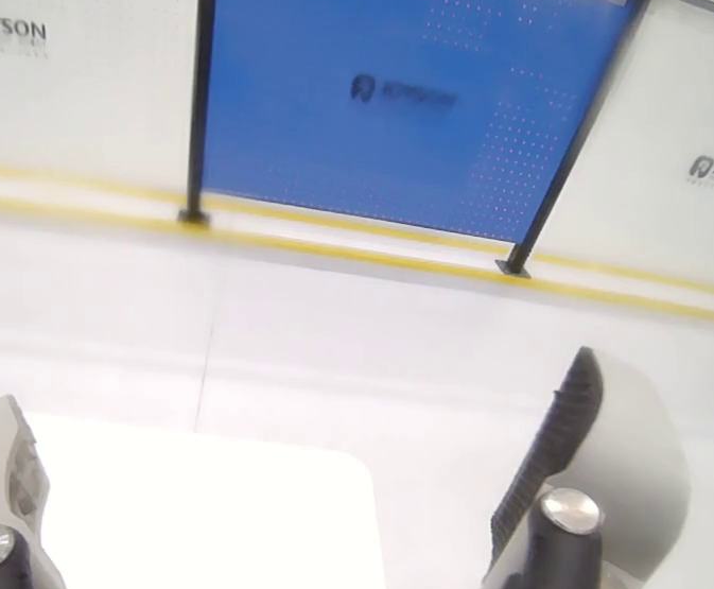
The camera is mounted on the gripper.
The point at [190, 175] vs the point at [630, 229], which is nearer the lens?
the point at [190, 175]
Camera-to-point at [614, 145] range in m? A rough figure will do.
2.2 metres
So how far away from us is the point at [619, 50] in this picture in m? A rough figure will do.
2.0 metres
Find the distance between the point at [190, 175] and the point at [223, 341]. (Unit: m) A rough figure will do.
0.9 metres
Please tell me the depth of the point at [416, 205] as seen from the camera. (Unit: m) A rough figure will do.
2.3 metres
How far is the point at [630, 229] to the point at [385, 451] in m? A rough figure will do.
1.7 metres
